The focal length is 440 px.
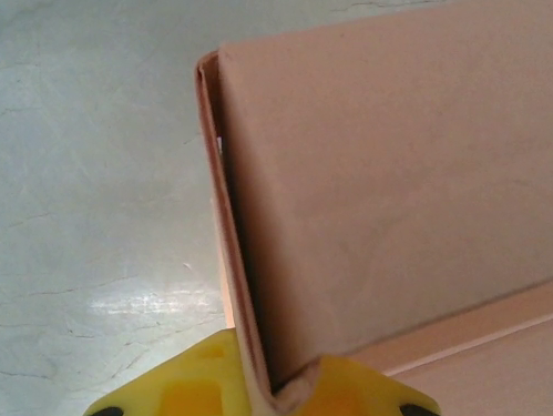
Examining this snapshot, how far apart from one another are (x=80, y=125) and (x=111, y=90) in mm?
18

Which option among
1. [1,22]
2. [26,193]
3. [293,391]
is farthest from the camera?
[26,193]

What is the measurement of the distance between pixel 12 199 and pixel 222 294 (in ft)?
0.310

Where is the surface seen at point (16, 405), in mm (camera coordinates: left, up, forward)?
(118, -89, 193)

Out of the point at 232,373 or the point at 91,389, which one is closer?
the point at 232,373

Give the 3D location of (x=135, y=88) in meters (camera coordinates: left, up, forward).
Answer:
(0.053, 0.045, 0.160)

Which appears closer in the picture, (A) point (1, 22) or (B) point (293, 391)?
(B) point (293, 391)

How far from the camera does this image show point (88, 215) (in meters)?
0.172

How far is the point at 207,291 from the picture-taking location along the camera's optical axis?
19.4 cm

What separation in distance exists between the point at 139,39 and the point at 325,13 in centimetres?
7.1

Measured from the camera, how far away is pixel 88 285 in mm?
181

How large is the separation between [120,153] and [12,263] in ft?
0.210

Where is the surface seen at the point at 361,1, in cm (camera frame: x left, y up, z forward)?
(-3.3, 8.0, 16.7)

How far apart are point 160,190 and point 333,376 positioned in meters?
0.121

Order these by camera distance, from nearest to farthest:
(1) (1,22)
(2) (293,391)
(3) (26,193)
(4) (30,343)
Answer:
(2) (293,391) → (1) (1,22) → (3) (26,193) → (4) (30,343)

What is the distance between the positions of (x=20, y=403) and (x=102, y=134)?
0.426ft

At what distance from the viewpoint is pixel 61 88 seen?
0.507ft

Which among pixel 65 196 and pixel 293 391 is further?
pixel 65 196

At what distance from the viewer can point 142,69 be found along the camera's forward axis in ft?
0.519

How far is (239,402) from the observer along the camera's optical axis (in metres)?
0.065

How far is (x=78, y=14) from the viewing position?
0.485 feet

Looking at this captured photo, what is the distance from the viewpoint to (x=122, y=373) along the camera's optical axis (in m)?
0.198

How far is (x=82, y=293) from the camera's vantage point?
182 millimetres
